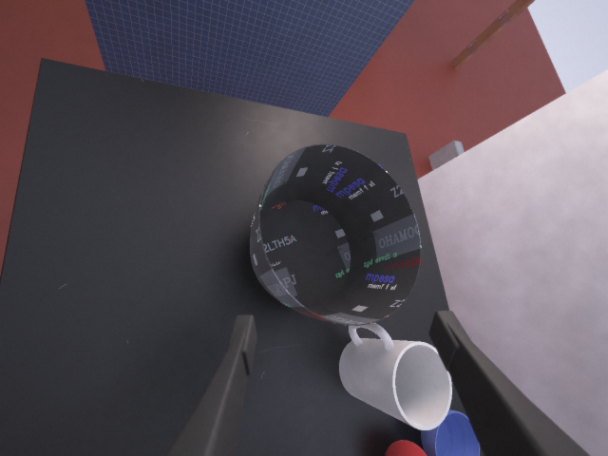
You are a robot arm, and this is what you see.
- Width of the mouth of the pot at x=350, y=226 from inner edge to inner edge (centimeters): 19 centimeters
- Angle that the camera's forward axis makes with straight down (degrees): 30 deg
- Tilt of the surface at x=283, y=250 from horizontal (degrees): 0 deg
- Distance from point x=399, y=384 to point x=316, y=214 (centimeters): 26 centimeters
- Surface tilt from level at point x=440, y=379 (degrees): 89 deg
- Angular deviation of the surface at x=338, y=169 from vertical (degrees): 8 deg
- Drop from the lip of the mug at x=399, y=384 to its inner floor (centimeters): 10 centimeters
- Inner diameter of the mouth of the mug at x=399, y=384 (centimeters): 7 centimeters
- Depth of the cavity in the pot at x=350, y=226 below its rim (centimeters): 12 centimeters
